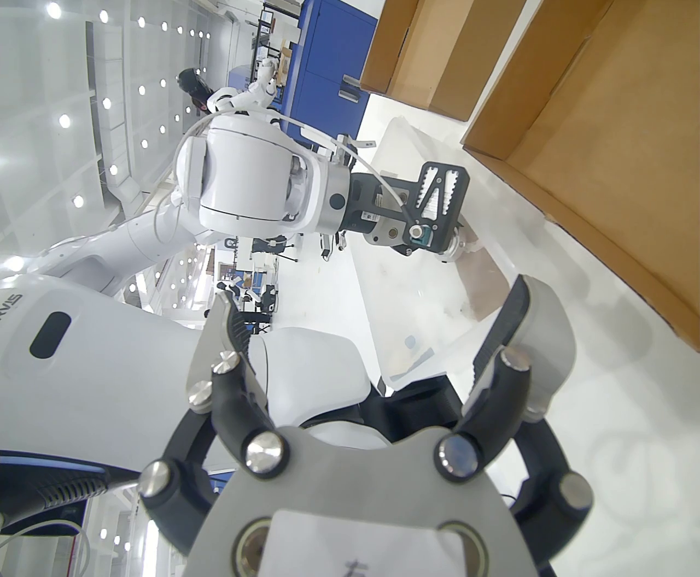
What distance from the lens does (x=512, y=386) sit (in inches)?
2.66

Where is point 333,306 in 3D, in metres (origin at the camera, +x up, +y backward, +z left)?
(-0.287, -2.510, 0.239)

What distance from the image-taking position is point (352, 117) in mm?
1385

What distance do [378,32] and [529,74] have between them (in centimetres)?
42.5

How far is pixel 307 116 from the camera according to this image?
1.28m

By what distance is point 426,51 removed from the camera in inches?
17.74

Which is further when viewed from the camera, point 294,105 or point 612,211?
point 294,105

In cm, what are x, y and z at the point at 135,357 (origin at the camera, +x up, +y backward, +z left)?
(-10.9, -33.0, 30.2)

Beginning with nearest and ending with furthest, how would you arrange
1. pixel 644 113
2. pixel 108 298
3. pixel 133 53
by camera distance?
pixel 644 113
pixel 108 298
pixel 133 53

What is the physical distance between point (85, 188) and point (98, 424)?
6.00 m

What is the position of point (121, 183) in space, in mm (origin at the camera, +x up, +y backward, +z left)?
(1795, -4695, 4642)

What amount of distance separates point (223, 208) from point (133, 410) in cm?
28.7

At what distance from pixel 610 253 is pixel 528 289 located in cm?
14.9

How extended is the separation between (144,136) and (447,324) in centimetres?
711.0

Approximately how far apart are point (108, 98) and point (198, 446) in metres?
6.61

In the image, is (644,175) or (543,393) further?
(644,175)

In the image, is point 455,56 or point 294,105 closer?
point 455,56

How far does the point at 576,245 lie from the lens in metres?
0.23

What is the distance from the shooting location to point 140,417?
0.983ft

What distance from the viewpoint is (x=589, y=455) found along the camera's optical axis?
0.20 metres

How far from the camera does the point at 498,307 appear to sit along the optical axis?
0.29 m

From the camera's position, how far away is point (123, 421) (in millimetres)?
285

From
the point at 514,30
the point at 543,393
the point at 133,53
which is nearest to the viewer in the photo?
the point at 543,393
